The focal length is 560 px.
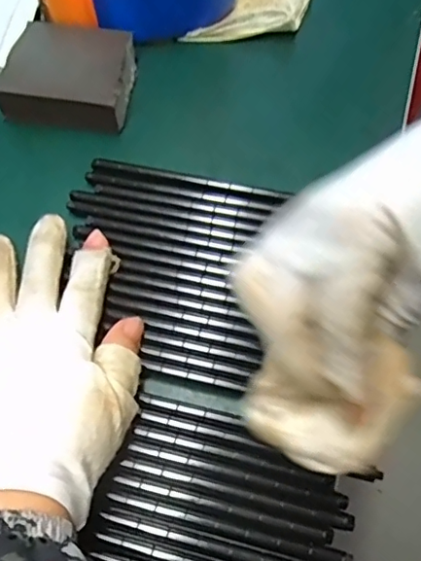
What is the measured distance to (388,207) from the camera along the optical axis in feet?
0.616

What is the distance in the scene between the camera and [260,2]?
1.380 feet

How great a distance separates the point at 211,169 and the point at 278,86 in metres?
0.092

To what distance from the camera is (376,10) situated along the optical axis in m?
0.426

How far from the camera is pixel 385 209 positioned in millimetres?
189

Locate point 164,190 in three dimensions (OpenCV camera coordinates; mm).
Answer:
(-28, -54, 334)

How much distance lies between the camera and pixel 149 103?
377 mm

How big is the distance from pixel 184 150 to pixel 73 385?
17.3 cm

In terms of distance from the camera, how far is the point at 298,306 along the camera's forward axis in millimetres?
210

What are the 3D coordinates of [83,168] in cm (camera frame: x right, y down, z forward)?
(-8.1, -7.1, 35.6)

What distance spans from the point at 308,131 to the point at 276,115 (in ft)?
0.080

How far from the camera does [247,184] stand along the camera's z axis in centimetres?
33.7

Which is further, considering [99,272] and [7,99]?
[7,99]

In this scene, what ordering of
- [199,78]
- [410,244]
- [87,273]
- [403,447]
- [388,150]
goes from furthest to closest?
[403,447] > [199,78] > [87,273] > [388,150] > [410,244]

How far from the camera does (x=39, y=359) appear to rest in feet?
0.835

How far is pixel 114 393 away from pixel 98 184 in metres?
0.147

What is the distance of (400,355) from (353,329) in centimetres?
2.9

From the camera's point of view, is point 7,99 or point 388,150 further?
point 7,99

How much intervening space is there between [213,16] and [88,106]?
12.5 cm

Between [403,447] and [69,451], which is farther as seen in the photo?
[403,447]

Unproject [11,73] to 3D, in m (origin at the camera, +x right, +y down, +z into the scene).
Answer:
(-0.130, -0.134, 0.365)

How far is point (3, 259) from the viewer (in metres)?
0.306

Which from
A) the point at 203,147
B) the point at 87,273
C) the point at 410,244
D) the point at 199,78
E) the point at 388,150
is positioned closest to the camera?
the point at 410,244
